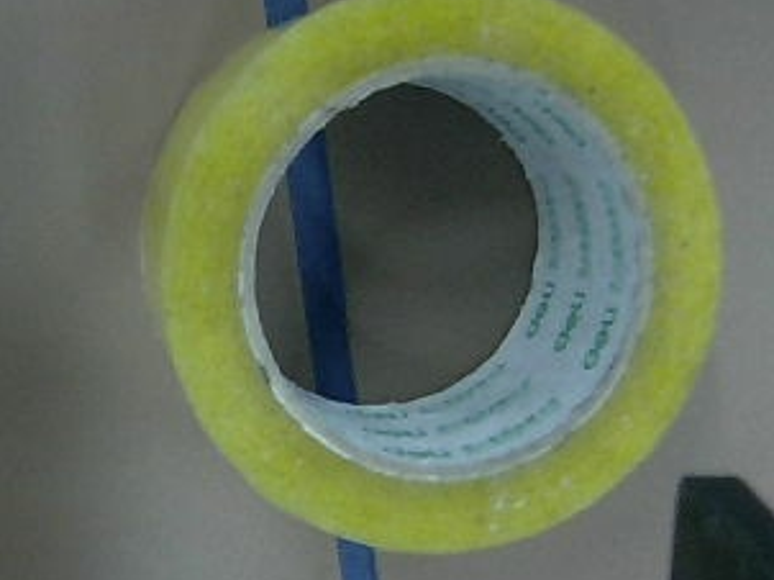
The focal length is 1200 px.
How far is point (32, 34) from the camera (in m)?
0.259
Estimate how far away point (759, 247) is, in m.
0.288
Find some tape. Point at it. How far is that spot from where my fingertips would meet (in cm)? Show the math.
Where the fingertips would meet: at (309, 513), depth ≈ 15.9 cm
Tape: at (477, 463), depth ≈ 23.3 cm
Ahead = object depth - fingertip depth = 23.3 - 15.9 = 7.4 cm
Right of the fingertips ≈ 3.8 cm
Down from the fingertips ≈ 0.8 cm
Straight-line distance = √(ahead² + right² + down²) = √(7.4² + 3.8² + 0.8²) = 8.4 cm
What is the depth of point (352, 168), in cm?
27.3
